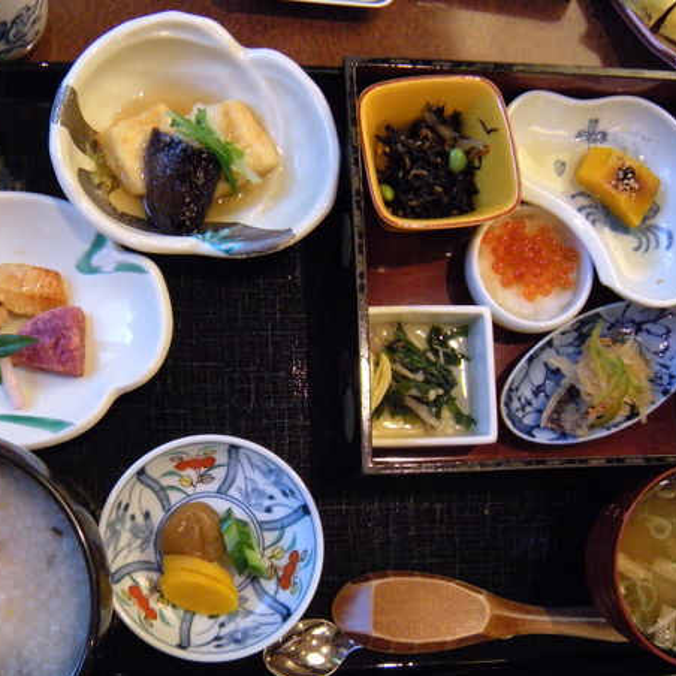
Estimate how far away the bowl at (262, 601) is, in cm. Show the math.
Opposite edges: (211, 434), (211, 663)
Real size across the line of sight ≈ 12.1 cm
Size in the image = 663 - 434 = 229 px
Focal length ≈ 980 px
Distance from the camera = focal length * real size / size in the image = 980 * 12.1 / 229 = 51.8 cm
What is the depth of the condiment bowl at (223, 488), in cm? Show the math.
Opposite edges: (210, 434), (210, 663)
Real size across the line of sight ≈ 12.1 cm
Size in the image = 663 - 434 = 229 px
Distance from the camera = focal length * real size / size in the image = 980 * 12.1 / 229 = 51.8 cm
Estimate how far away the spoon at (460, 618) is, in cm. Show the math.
Opposite edges: (332, 621), (608, 621)
Real size across the line of sight ≈ 15.1 cm
Size in the image = 608 - 332 = 276 px
Distance from the camera = focal length * real size / size in the image = 980 * 15.1 / 276 = 53.6 cm
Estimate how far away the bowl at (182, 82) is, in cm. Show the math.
Opposite edges: (49, 133), (337, 133)
Real size across the line of sight ≈ 15.9 cm
Size in the image = 337 - 49 = 288 px
Distance from the camera = focal length * real size / size in the image = 980 * 15.9 / 288 = 54.1 cm
